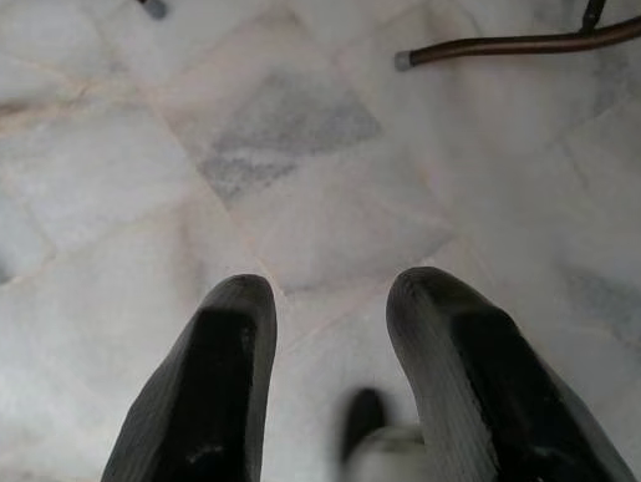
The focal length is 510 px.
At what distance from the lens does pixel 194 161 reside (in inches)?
27.44

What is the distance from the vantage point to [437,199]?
0.692 m

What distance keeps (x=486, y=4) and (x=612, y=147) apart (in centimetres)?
29.6

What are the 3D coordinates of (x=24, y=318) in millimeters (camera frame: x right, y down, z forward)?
(-396, 103, 655)

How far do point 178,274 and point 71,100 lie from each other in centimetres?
30.7

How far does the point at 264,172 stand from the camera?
0.694m

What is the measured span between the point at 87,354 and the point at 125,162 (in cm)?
26.4

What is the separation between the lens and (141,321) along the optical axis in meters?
0.655

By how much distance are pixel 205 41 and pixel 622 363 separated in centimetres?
71.3

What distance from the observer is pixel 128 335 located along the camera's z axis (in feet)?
2.139

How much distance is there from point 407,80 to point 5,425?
715 millimetres

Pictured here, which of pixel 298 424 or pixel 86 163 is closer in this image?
pixel 298 424

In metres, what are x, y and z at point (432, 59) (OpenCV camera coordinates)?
(0.153, -0.249, 0.709)

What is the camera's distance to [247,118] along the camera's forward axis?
27.94 inches

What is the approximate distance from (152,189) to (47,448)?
36.1cm

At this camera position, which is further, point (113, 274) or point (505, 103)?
point (505, 103)

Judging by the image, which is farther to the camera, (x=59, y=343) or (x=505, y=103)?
(x=505, y=103)

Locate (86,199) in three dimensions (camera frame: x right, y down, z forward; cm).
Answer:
(-32.3, -5.7, 68.7)

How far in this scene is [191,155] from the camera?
69.9 centimetres

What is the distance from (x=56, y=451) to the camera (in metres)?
0.623

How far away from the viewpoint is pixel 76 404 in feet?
2.082
